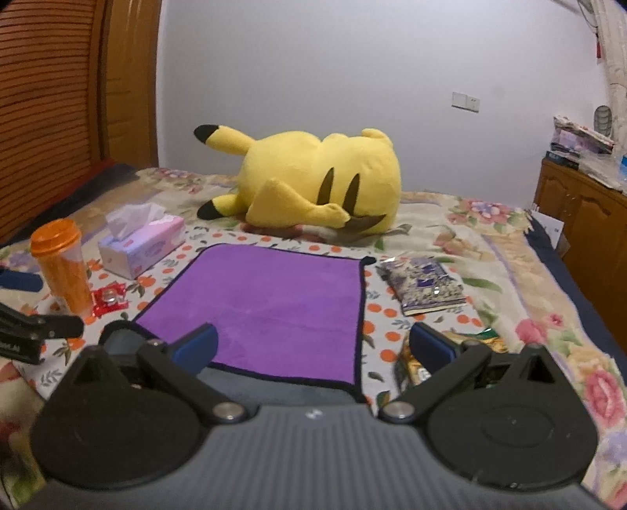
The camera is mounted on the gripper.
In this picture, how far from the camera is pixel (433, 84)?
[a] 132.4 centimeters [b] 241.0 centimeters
a
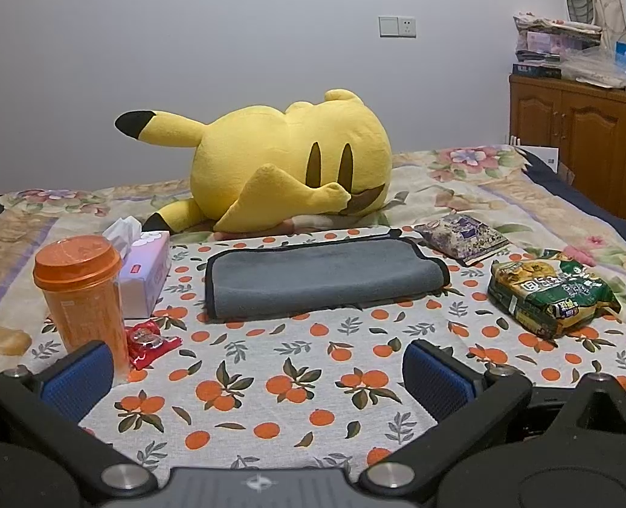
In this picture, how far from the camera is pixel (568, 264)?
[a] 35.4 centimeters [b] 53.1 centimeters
b
